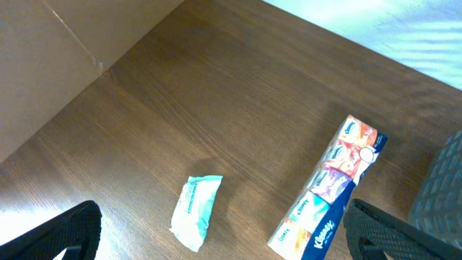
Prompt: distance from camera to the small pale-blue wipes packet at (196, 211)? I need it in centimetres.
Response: 38.7 centimetres

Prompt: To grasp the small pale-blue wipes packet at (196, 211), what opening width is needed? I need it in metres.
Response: 0.061 metres

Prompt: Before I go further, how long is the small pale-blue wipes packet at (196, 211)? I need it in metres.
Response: 0.114 metres

